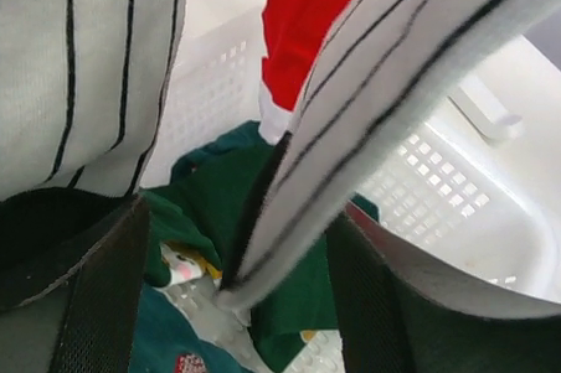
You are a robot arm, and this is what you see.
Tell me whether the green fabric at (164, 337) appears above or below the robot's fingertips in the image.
Below.

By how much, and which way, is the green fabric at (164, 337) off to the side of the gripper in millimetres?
Left by 39mm.

